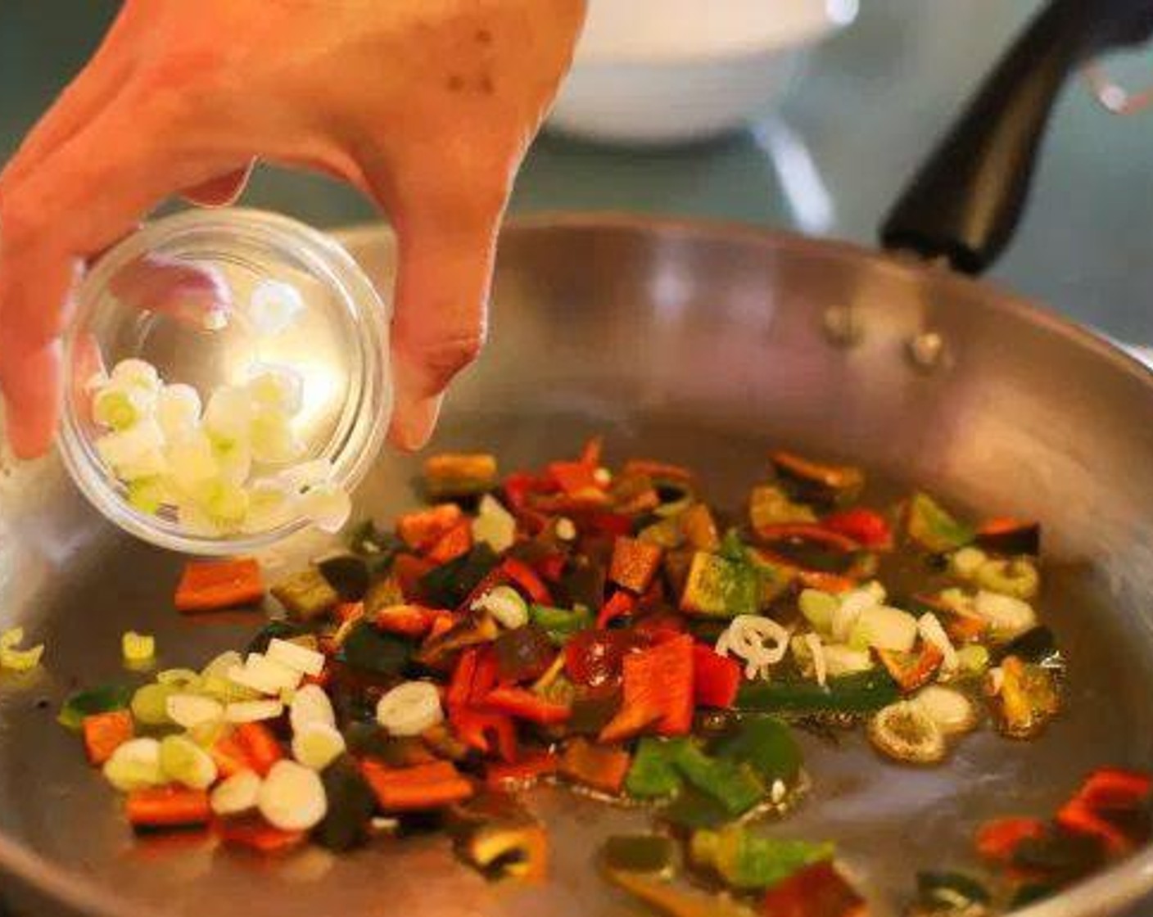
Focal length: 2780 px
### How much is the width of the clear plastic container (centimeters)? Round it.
Something like 7 centimeters.

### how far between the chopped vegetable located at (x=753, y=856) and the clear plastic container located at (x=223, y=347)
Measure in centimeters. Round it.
About 19 centimeters apart.

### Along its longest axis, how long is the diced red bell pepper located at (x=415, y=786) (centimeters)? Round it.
About 2 centimeters, I think.

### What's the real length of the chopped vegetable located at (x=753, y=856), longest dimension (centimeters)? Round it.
3 centimeters or so.

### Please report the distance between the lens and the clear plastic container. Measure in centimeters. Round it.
The clear plastic container sits about 65 centimeters away.

